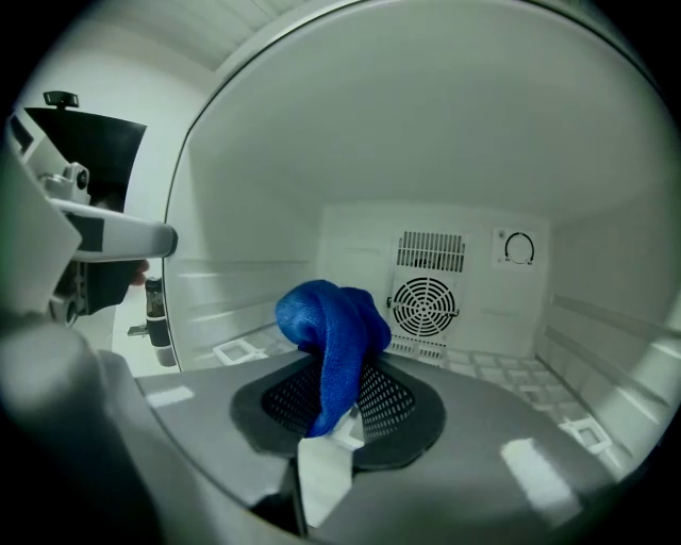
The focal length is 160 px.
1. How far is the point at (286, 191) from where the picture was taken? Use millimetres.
Roughly 185mm
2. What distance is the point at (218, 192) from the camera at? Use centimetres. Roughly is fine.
Roughly 12cm
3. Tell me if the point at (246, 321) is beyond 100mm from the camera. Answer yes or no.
Yes
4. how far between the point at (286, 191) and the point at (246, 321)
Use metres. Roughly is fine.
Roughly 0.16m
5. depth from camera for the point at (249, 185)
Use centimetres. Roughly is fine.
Roughly 14cm
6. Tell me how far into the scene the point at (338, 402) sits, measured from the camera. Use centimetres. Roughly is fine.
Roughly 8cm
